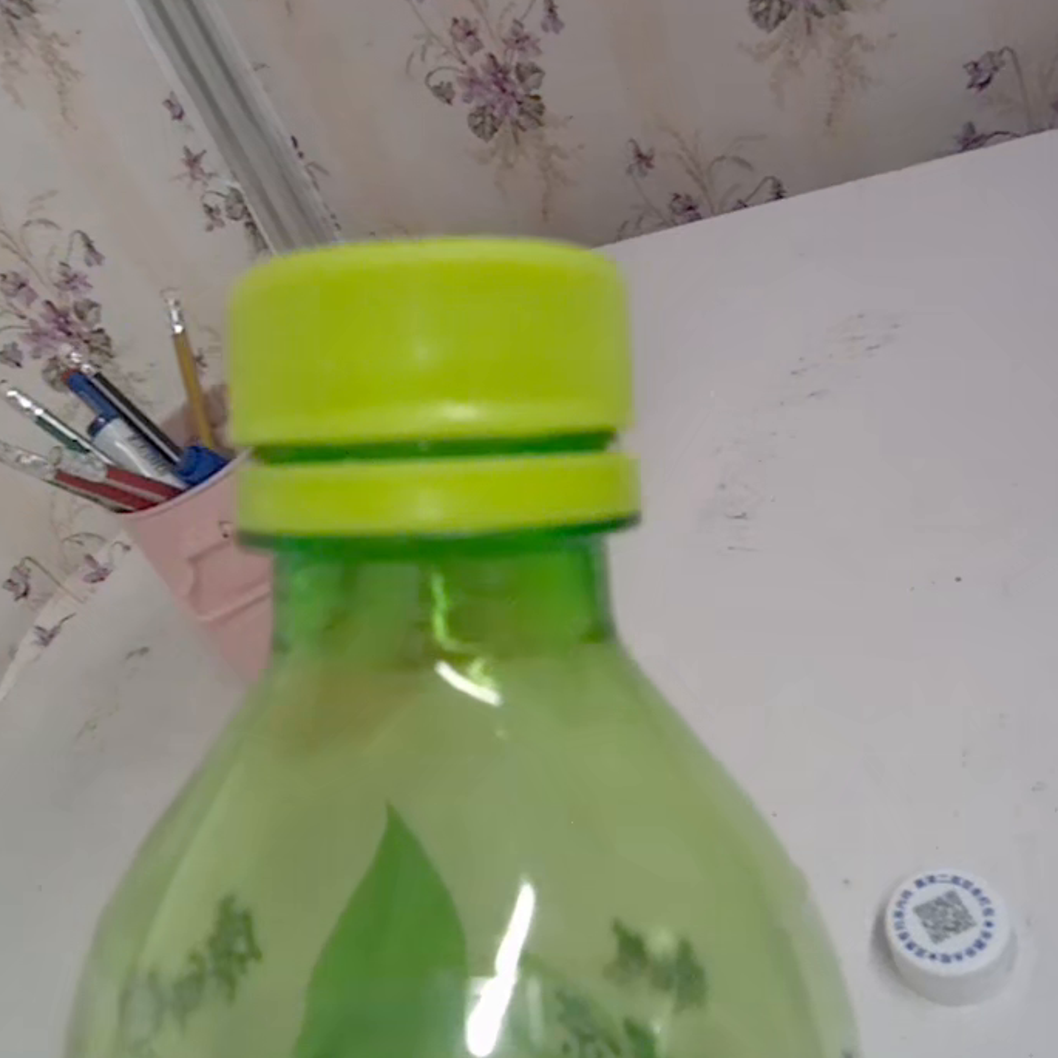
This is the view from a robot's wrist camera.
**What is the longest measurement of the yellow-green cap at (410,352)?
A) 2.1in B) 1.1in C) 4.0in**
B)

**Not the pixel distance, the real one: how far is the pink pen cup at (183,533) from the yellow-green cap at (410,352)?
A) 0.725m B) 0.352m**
B)

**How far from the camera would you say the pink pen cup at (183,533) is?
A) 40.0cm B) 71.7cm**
A)

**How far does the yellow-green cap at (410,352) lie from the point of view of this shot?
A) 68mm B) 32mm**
A)

